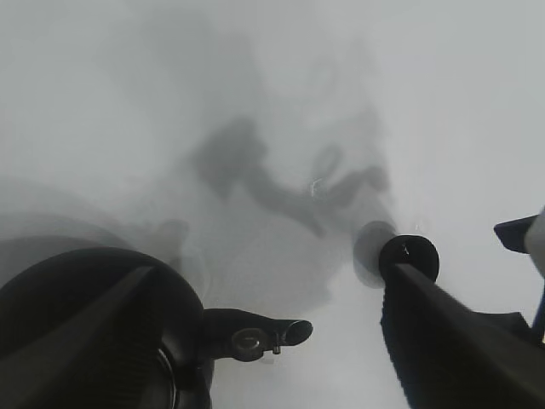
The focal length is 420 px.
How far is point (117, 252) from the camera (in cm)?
25.7
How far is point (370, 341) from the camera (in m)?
0.380
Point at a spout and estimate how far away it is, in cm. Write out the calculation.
Pixel: (237, 334)
Opposite edges: (202, 332), (303, 340)
Apparent size = sqrt((303 - 202)^2 + (340 - 332)^2) = 101 px
Real size: about 6.4 cm
Distance = focal length * real size / apparent size = 420 * 6.4 / 101 = 26.6 cm
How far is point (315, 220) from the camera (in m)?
0.360
